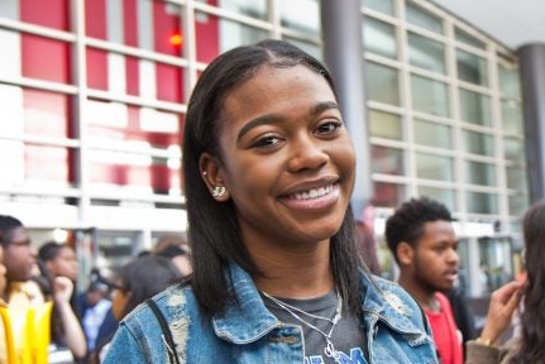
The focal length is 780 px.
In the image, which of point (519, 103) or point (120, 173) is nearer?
point (120, 173)

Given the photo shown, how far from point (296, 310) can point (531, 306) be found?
100 cm

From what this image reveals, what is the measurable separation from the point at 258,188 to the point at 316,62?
0.28m

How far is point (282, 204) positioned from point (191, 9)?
956cm

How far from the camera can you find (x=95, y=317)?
20.9 ft

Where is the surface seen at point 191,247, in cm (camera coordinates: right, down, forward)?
(-14, 11, 138)

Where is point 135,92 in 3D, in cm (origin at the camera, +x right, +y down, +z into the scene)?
(-172, -112, 987)

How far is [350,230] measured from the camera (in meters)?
1.55

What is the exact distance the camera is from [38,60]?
353 inches

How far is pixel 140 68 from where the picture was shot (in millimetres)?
9950

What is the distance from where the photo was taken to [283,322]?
132cm

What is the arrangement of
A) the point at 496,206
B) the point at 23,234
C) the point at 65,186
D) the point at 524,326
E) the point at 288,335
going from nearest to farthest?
the point at 288,335 → the point at 524,326 → the point at 23,234 → the point at 65,186 → the point at 496,206

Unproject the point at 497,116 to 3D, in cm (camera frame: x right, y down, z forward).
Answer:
(472, -136, 1657)

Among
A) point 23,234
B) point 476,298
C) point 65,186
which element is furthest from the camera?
point 476,298

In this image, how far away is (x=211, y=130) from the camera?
135cm

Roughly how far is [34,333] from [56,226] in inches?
236

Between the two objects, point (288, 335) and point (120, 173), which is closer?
point (288, 335)

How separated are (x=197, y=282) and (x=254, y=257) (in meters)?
0.11

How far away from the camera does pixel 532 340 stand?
205cm

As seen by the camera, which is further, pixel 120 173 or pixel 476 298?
pixel 476 298

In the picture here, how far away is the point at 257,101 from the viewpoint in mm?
1304

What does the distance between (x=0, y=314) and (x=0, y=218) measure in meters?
0.89

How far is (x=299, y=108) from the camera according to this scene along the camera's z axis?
1.31m
